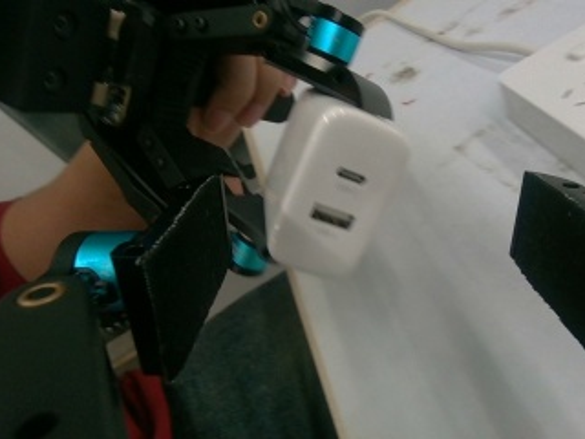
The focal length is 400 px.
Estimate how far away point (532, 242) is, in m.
0.105
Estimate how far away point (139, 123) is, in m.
0.157
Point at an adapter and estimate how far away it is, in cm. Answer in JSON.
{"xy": [339, 165], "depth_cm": 10.4}
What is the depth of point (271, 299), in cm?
40.6
